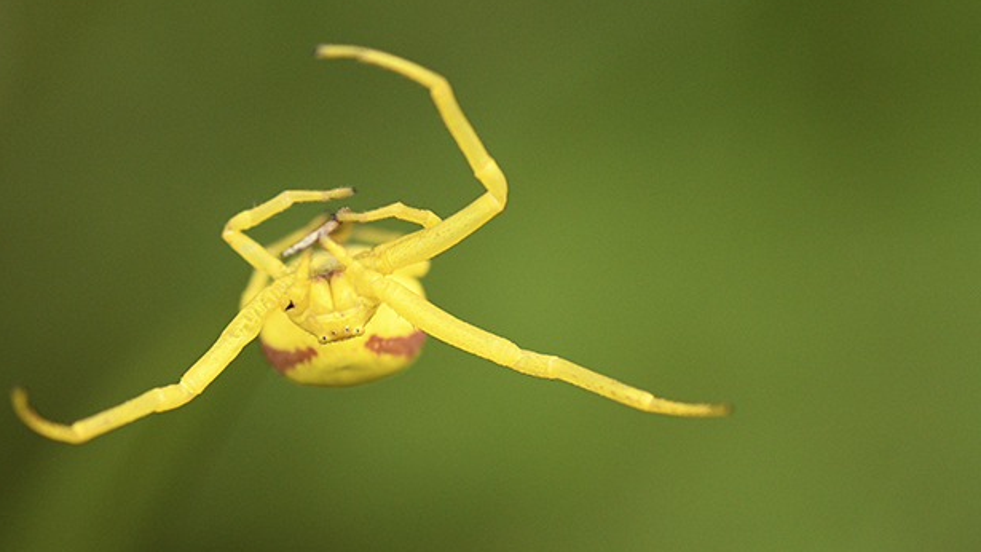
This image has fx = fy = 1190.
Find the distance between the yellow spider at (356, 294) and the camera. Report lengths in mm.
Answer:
roughly 41 millimeters
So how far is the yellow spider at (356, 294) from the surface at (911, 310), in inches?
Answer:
roughly 1.3 inches
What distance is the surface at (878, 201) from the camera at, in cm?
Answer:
roughly 5.8 centimeters
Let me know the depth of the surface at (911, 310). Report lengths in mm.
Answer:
roughly 58 millimeters
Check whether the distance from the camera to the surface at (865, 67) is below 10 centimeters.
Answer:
yes
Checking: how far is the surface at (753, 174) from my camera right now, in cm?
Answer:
roughly 5.9 centimeters
